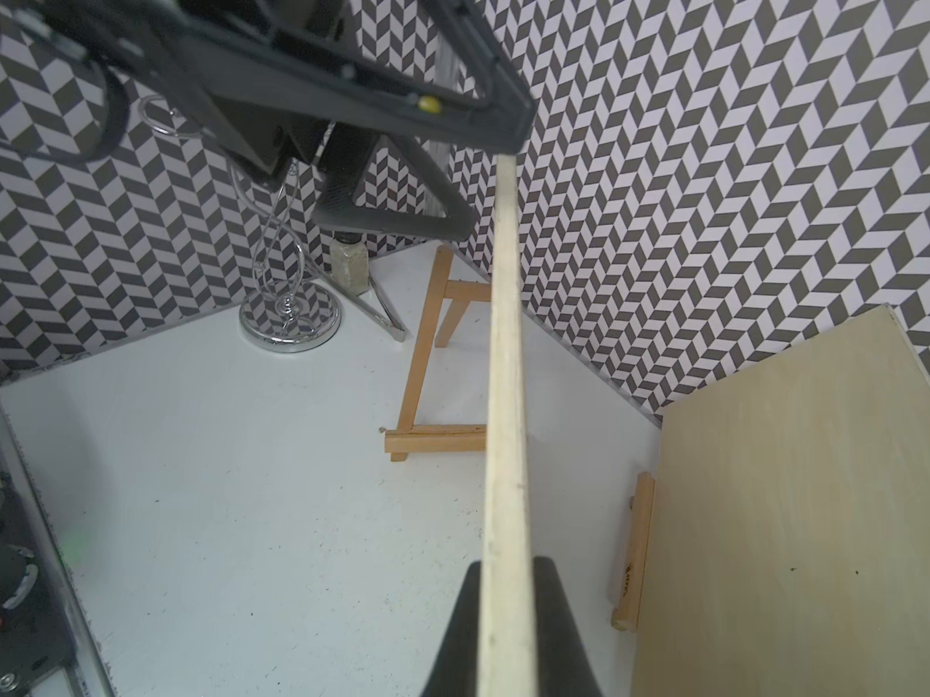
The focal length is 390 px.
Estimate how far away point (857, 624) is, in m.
0.27
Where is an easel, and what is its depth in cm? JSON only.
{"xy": [413, 437], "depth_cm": 52.6}
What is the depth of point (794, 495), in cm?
35.8
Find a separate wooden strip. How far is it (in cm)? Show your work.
Position in the image: (626, 613)
Edge pixels: (623, 630), (644, 472)
Size in pixels = √((644 − 623)² + (630 − 472)²) = 159 px
Physical size ≈ 18.9 cm
Depth = focal length × physical size ÷ size in pixels = 390 × 18.9 ÷ 159 = 46.4 cm
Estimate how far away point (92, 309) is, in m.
0.56
